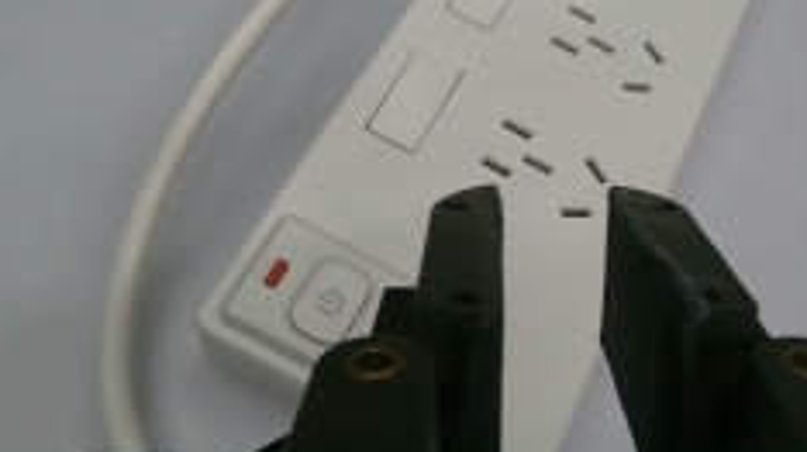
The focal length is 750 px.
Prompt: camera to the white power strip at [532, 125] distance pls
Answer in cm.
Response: The camera is 19.8 cm from the white power strip at [532, 125].

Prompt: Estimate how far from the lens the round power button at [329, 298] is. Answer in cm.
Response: About 16.8 cm from the camera.

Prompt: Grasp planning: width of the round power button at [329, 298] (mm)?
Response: Around 13 mm, I'd say.

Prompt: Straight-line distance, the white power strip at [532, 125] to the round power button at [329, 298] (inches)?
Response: They're about 2.8 in apart.

